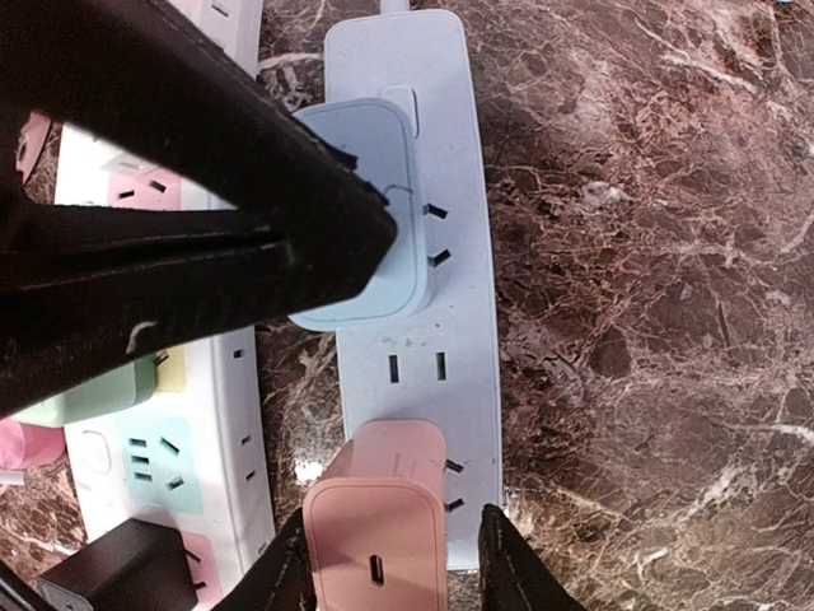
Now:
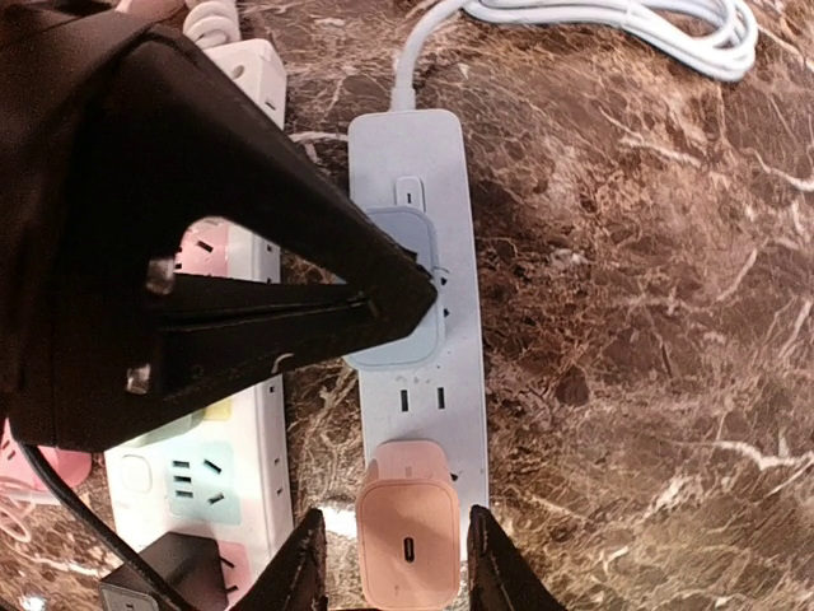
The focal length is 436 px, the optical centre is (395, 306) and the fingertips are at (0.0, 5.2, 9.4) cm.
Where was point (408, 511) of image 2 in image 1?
[375, 521]
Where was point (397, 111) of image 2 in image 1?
[384, 14]
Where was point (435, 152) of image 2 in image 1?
[431, 56]
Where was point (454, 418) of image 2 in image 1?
[458, 392]
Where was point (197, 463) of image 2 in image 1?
[154, 442]
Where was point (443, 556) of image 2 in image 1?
[422, 579]
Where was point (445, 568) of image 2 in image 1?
[426, 593]
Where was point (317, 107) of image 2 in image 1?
[298, 27]
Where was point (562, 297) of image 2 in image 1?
[598, 240]
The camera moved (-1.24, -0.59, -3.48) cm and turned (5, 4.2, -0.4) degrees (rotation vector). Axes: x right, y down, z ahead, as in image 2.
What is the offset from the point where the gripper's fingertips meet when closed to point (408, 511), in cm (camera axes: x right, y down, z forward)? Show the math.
Same point in image 1: (375, 521)
Lens distortion: noticeable, but triangulation still works here
Corrected for the turn = (375, 521) rotated by (-5, -4.2, 0.4) degrees = (339, 572)
Parallax in x = 339 − 408 = -69 px
Pixels from centre = 339 − 395 = -56 px
Depth = (focal length × move right − pixels from centre × move ahead) ÷ parallax = (436 × (-1.24) − (-56) × (-3.48)) ÷ (-69) = (-540.64 − 194.88) ÷ (-69) = -735.52 ÷ (-69) = 10.7 cm
Right of the camera ≈ 0.3 cm
Down from the camera ≈ 5.4 cm
From the fingertips = (right, down, depth) − fingertips = (0.3, 5.4, 10.7) − (0.0, 5.2, 9.4) = (0.3, 0.2, 1.3) cm
Between the fingers? maybe
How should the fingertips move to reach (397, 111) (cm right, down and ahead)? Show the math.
Same point in image 1: (384, 14)
Lens distortion: too large to triangulate
Depth ≈ 15.7 cm
Right of the camera ≈ 0.1 cm
Down from the camera ≈ -7.5 cm
From the fingertips = (right, down, depth) − fingertips = (0.1, -7.5, 15.7) − (0.0, 5.2, 9.4) = (0.1, -12.7, 6.3) cm
Between the fingers? no
